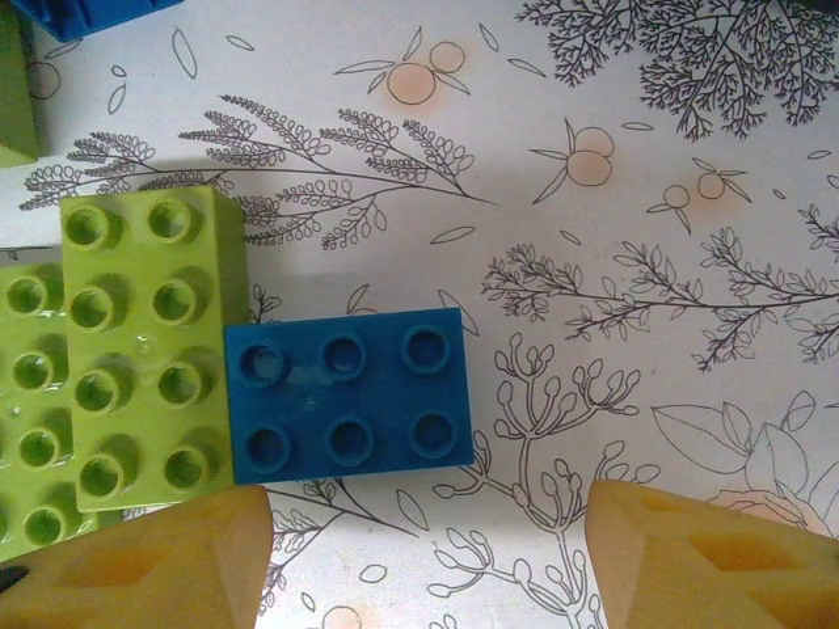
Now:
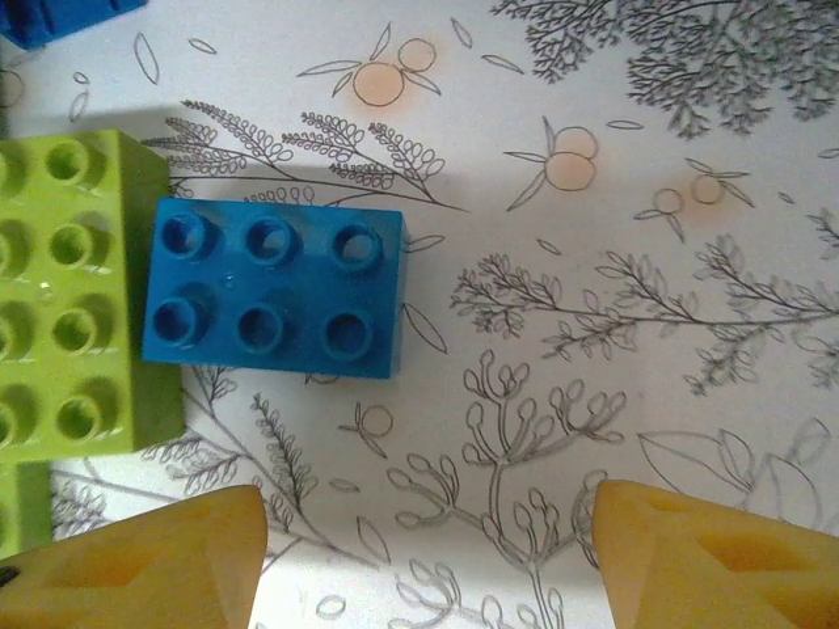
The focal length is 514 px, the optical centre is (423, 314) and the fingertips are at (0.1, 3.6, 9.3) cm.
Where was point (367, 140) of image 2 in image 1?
[401, 136]
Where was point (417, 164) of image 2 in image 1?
[449, 159]
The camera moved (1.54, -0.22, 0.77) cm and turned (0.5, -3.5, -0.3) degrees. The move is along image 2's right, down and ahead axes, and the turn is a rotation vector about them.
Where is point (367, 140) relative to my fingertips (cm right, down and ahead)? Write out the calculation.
Match in image 1: (401, 136)
Lens distortion: small
With the camera's turn undone = (401, 136) rotated by (-0.5, 3.5, 0.3) degrees = (433, 141)
Parallax in x = 433 - 367 = 66 px
Pixels from centre = 433 - 423 = 10 px
Depth = (focal length * move right - pixels from centre * move ahead) / parallax = (514 * 1.54 - 10 * 0.77) / 66 = (791.56 - 7.7) / 66 = 783.86 / 66 = 11.9 cm
Right of the camera = (x - centre x) * depth / focal length = (367 - 423) * 11.9 / 514 = -1.3 cm
Down from the camera = (y - centre y) * depth / focal length = (140 - 314) * 11.9 / 514 = -4.0 cm
From the fingertips = (right, down, depth) - fingertips = (-1.3, -4.0, 11.9) - (0.1, 3.6, 9.3) = (-1.4, -7.6, 2.6) cm
Is that point where the fingertips would close? no
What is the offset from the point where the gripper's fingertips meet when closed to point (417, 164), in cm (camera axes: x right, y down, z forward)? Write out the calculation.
Match in image 1: (449, 159)
Lens distortion: small
With the camera's turn undone = (449, 159) rotated by (-0.5, 3.5, 0.3) degrees = (481, 163)
Parallax in x = 481 - 417 = 64 px
Pixels from centre = 481 - 423 = 58 px
Depth = (focal length * move right - pixels from centre * move ahead) / parallax = (514 * 1.54 - 58 * 0.77) / 64 = (791.56 - 44.66) / 64 = 746.9 / 64 = 11.7 cm
Right of the camera = (x - centre x) * depth / focal length = (417 - 423) * 11.7 / 514 = -0.1 cm
Down from the camera = (y - centre y) * depth / focal length = (164 - 314) * 11.7 / 514 = -3.4 cm
From the fingertips = (right, down, depth) - fingertips = (-0.1, -3.4, 11.7) - (0.1, 3.6, 9.3) = (-0.2, -7.0, 2.4) cm
Is that point where the fingertips would close? no
